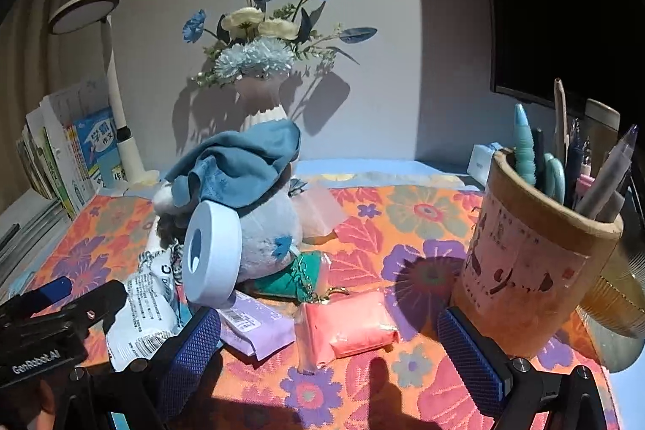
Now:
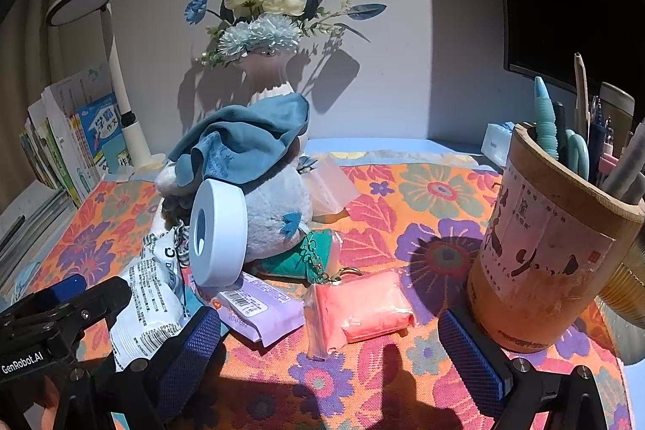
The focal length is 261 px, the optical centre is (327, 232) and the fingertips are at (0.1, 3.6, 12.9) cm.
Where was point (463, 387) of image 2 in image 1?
[446, 398]
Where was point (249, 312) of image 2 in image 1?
[243, 328]
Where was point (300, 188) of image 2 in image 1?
[291, 212]
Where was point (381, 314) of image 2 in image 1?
[367, 330]
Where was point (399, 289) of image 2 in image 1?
[384, 308]
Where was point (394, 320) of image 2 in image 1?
[379, 337]
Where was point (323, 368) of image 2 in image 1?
[313, 381]
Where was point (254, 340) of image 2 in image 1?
[249, 354]
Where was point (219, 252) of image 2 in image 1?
[214, 271]
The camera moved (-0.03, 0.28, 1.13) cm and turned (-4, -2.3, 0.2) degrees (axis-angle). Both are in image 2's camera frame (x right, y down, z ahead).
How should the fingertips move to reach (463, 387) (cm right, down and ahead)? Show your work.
Same point in image 1: (446, 398)
Lens distortion: too large to triangulate
Estimated depth ≈ 11.9 cm
Right of the camera ≈ 8.0 cm
Down from the camera ≈ 9.2 cm
From the fingertips = (right, down, depth) − fingertips = (8.0, 9.2, 11.9) − (0.1, 3.6, 12.9) = (7.9, 5.6, -1.0) cm
Is that point where the fingertips would close? no
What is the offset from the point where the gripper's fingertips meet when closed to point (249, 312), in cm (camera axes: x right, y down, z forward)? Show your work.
Same point in image 1: (243, 328)
Lens distortion: small
Corrected for the turn = (243, 328) rotated by (4, 2.3, -0.2) degrees = (256, 307)
Parallax in x = 256 − 249 = 7 px, too small to triangulate
Estimated depth ≈ 13.8 cm
Right of the camera ≈ -4.5 cm
Down from the camera ≈ 4.5 cm
From the fingertips = (right, down, depth) − fingertips = (-4.5, 4.5, 13.8) − (0.1, 3.6, 12.9) = (-4.6, 0.9, 0.9) cm
Is that point where the fingertips would close? maybe
